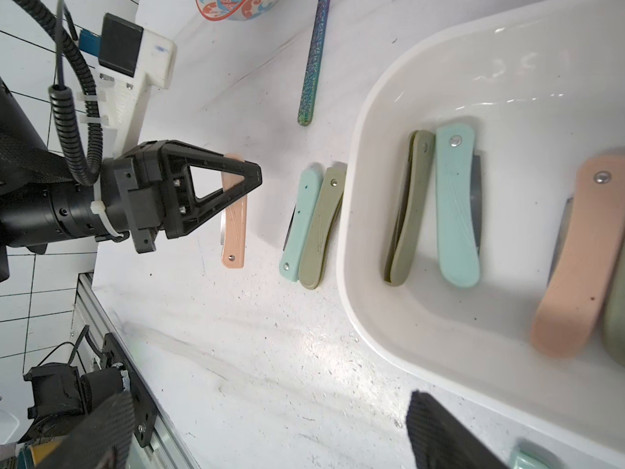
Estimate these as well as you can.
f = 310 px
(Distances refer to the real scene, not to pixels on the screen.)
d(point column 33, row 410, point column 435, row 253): 49.5 centimeters
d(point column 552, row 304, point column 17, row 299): 85.9 centimeters
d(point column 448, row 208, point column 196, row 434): 37.7 centimeters
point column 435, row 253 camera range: 22.8 centimeters
